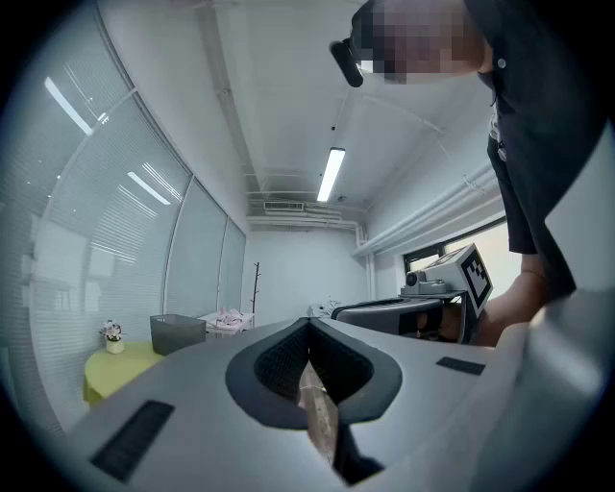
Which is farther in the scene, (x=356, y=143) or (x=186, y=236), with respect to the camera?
(x=356, y=143)

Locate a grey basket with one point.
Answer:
[178, 333]

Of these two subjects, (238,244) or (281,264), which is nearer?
(238,244)

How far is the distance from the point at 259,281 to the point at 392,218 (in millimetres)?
3152

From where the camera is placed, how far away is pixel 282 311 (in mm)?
3085

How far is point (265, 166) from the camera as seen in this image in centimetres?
259.8

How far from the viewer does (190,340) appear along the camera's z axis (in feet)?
2.10

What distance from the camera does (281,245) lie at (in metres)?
3.54

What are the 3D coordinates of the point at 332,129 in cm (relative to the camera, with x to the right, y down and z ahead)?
(39.8, -180.8, 185.2)

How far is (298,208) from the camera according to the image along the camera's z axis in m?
3.12

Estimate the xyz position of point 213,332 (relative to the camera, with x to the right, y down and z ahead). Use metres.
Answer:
(-0.994, 0.910, 1.266)

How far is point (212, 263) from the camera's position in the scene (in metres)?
1.89

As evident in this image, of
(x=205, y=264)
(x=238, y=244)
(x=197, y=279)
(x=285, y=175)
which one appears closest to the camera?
(x=197, y=279)

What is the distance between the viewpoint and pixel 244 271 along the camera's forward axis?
3.19m

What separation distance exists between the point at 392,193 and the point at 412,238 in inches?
40.32

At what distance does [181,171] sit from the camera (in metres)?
1.12

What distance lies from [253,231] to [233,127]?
7.645ft

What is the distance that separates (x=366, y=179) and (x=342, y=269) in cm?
216.4
